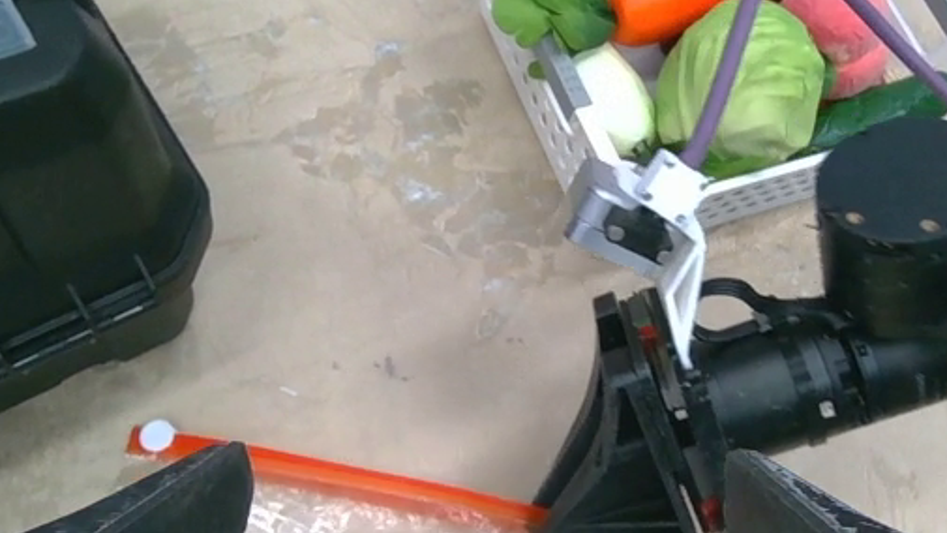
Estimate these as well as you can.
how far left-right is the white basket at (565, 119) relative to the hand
Around 2.9 centimetres to the right.
